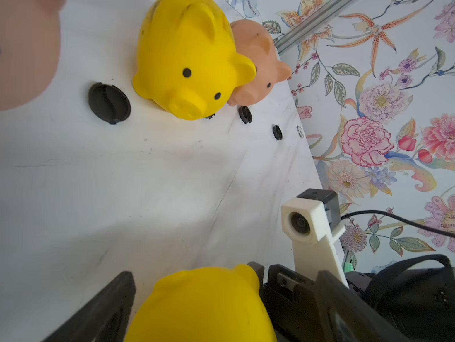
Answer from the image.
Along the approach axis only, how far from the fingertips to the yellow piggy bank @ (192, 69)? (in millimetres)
Estimated 122 millimetres.
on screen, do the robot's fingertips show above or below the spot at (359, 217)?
The robot's fingertips appear below the spot at (359, 217) in the photo.
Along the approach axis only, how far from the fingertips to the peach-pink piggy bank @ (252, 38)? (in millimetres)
Estimated 238 millimetres.
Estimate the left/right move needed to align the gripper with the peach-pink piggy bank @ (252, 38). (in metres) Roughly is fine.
Best guess: 0.04 metres right.
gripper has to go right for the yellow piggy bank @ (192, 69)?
Nope
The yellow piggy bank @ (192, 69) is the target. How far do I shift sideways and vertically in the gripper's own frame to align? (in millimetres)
It's 28 millimetres left and 85 millimetres up.
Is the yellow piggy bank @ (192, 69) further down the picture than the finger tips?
Nope.
